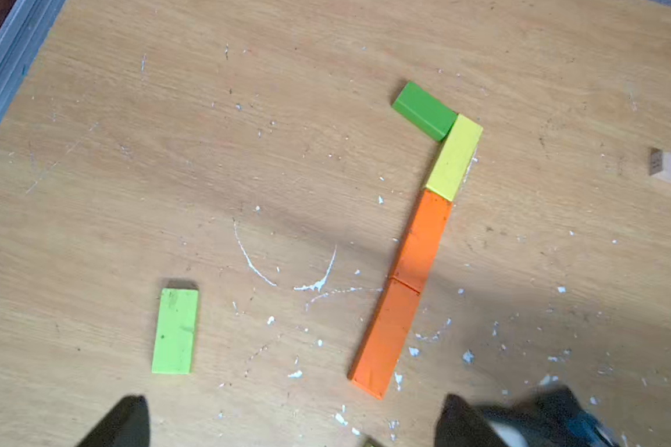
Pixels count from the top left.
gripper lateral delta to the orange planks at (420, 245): right 0.127 metres
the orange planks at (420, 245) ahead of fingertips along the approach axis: 0.239 metres
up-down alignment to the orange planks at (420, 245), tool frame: down 0.114 metres
